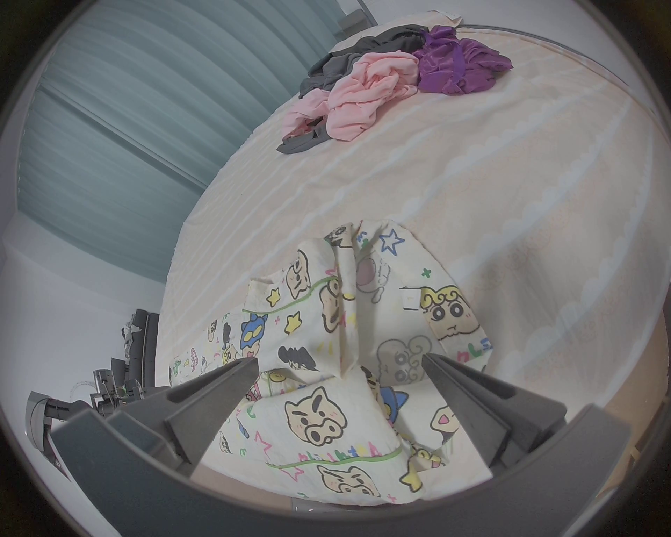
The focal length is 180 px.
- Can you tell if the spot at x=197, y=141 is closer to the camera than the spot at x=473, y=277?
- no
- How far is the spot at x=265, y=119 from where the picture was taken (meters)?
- ~1.060 metres
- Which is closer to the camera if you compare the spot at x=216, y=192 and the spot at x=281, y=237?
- the spot at x=281, y=237
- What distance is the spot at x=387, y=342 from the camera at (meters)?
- ~0.133 metres
